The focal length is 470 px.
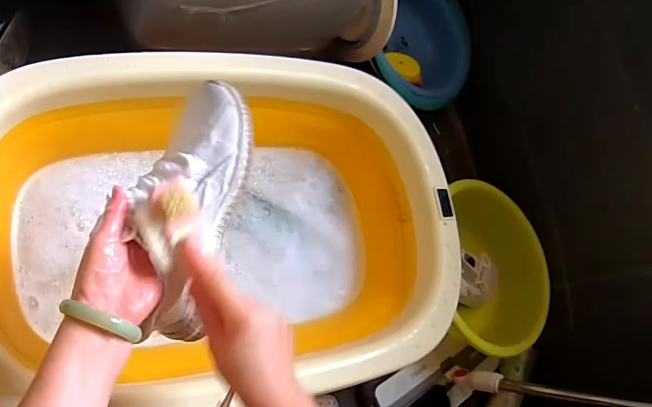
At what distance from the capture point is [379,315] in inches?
30.61

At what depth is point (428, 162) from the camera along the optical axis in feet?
2.626

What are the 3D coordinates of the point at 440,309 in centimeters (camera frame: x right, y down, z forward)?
(18.5, 15.7, 72.0)

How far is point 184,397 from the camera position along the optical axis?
1.577ft

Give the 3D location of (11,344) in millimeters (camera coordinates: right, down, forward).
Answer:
(-353, 155, 432)

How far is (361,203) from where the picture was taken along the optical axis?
0.865 metres

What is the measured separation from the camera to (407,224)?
0.822 m

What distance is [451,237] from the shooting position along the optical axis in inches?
30.57

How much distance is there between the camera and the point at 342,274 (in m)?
0.832

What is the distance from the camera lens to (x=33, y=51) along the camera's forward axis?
0.686 m

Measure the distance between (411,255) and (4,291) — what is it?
640 mm

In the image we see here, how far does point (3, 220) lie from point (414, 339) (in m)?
0.625

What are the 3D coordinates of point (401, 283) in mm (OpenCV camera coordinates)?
(132, 131, 800)

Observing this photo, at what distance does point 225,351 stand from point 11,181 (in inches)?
16.86

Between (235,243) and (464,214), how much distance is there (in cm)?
53.2

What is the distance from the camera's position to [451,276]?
756mm
